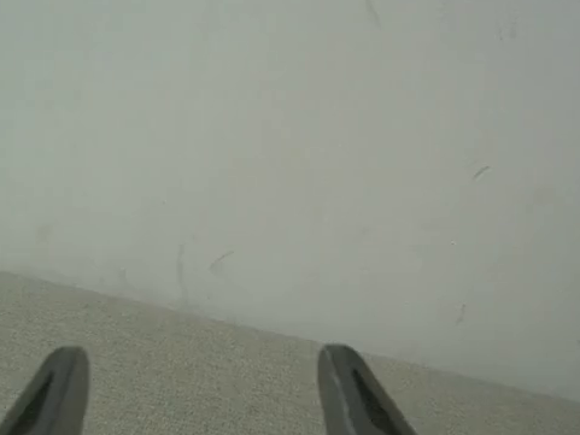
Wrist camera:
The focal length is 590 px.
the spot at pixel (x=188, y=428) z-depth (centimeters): 29.7
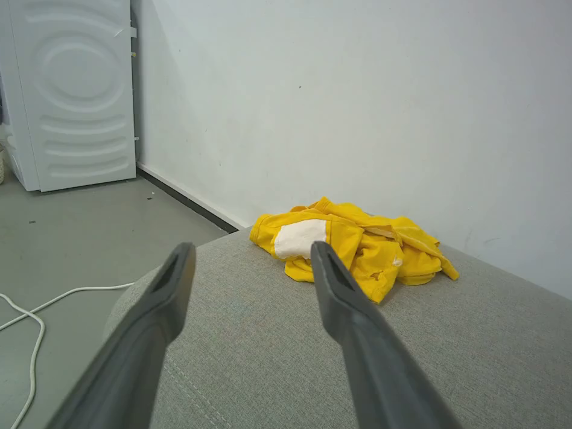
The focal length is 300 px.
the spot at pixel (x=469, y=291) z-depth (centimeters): 40.6
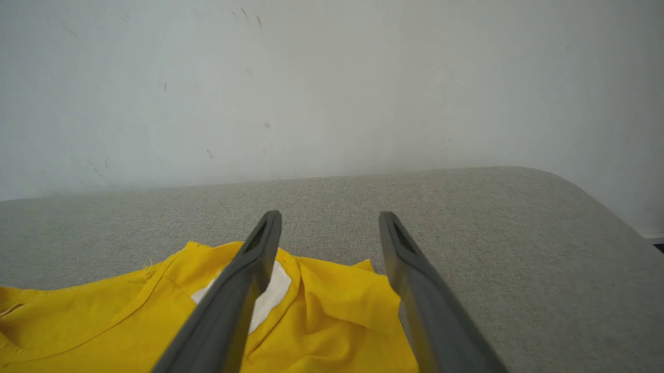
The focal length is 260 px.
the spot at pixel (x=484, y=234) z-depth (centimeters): 25.5
